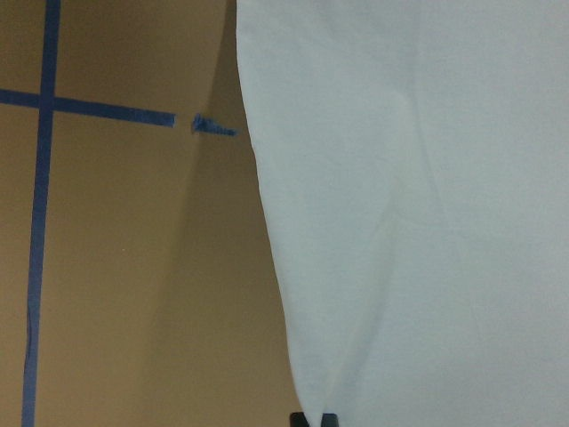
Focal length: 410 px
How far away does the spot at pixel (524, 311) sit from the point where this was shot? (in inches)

~13.0 inches

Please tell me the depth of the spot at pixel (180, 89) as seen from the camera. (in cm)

~30.5 centimetres

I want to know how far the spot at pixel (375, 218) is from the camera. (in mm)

~300 millimetres

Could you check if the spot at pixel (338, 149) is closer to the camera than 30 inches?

yes

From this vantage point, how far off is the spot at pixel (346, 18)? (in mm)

~293 millimetres

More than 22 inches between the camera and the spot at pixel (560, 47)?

no

